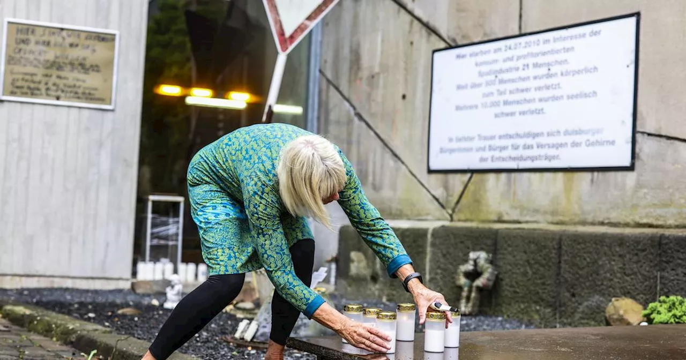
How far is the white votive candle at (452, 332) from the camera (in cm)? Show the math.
Endpoints: (453, 312), (451, 348)
Actual size ≈ 11.8 cm
Apparent size = √((453 - 451)² + (348 - 312)²) = 36 px
Focal length ≈ 850 px
Distance = focal length × actual size / apparent size = 850 × 11.8 / 36 = 278.6 cm
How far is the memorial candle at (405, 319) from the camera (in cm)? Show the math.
Endpoints: (406, 302), (405, 341)
Actual size ≈ 13.0 cm
Apparent size = √((406 - 405)² + (341 - 302)²) = 39 px
Distance = focal length × actual size / apparent size = 850 × 13.0 / 39 = 283.3 cm
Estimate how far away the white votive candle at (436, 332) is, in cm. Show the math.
Endpoints: (436, 311), (433, 352)
Actual size ≈ 13.0 cm
Apparent size = √((436 - 433)² + (352 - 311)²) = 41 px
Distance = focal length × actual size / apparent size = 850 × 13.0 / 41 = 269.5 cm
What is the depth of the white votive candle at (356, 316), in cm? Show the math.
Endpoints: (347, 303), (347, 343)
Actual size ≈ 13.0 cm
Apparent size = 343 - 303 = 40 px
Distance = focal length × actual size / apparent size = 850 × 13.0 / 40 = 276.2 cm
